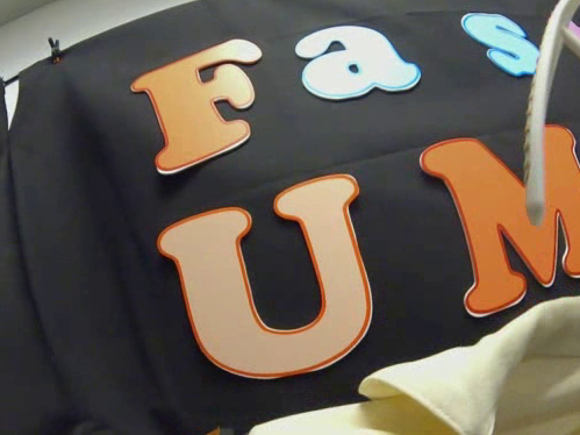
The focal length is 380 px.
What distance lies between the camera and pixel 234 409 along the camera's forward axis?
493 millimetres

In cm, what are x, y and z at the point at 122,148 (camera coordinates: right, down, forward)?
(-31.0, -15.6, 64.3)

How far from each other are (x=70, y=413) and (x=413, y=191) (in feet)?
2.24

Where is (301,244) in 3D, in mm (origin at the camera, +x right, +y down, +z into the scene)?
(17, 44, 535)

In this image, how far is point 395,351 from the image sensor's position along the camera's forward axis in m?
0.47

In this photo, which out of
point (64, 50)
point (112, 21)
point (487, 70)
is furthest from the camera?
point (112, 21)

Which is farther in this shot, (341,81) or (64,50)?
(64,50)

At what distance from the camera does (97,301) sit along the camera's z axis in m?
0.56

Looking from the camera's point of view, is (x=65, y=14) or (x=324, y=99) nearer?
(x=324, y=99)

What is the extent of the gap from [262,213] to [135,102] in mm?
398

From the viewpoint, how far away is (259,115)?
2.077ft

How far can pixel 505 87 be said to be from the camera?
59.1 cm

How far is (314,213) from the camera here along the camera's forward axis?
54.1 centimetres

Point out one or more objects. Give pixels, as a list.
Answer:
- white hanger (545, 80)
- cream garment (574, 405)

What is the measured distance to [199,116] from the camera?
64.9 cm

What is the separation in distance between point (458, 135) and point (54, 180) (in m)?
0.75

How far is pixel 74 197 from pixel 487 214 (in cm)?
71.4

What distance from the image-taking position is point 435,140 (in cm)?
56.6
